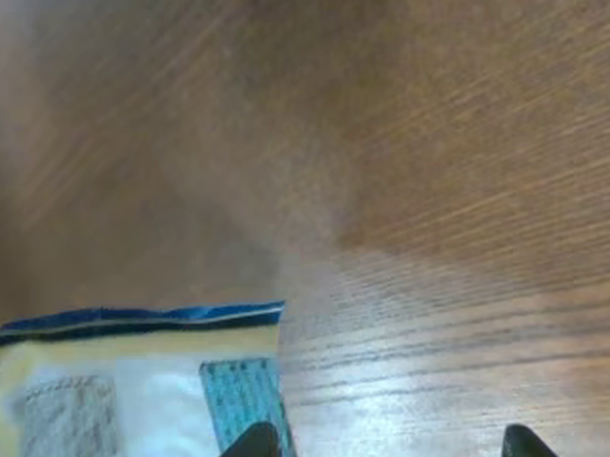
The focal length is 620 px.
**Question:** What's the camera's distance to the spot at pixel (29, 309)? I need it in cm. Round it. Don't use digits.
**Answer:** fifty-one centimetres

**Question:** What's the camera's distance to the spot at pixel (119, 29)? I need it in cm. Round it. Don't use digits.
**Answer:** thirty centimetres

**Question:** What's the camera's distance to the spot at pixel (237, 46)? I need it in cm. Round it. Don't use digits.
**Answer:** twenty-six centimetres

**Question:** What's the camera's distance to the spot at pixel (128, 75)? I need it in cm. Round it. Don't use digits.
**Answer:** thirty-one centimetres

